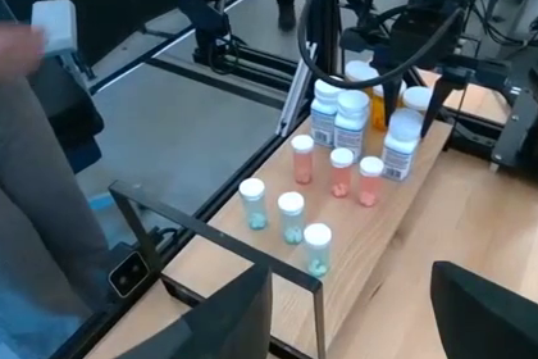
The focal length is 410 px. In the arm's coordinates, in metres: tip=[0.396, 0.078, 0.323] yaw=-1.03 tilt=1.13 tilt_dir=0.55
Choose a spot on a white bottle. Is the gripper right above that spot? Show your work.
White bottle: pixel (354, 100)
Where the gripper would land: below the picture
Gap right in the picture ≈ 0.028 m
Gap up in the picture ≈ 0.389 m
Picture right, in the arm's axes = (cos(yaw), sin(yaw)) = (cos(-1.03), sin(-1.03)) = (0.515, -0.857)
Picture up, in the arm's axes = (-sin(yaw), cos(yaw)) = (0.857, 0.515)
Move = gap right × picture right + gap up × picture up = 0.028 × (0.515, -0.857) + 0.389 × (0.857, 0.515) = (0.348, 0.176) m
New position = tip + move = (0.396, 0.078) + (0.348, 0.176) = (0.744, 0.254) m
Distance to move = √(0.348² + 0.176²) = 0.390 m
Lined up (within 0.02 m)? 0.390 ≥ 0.02, so no
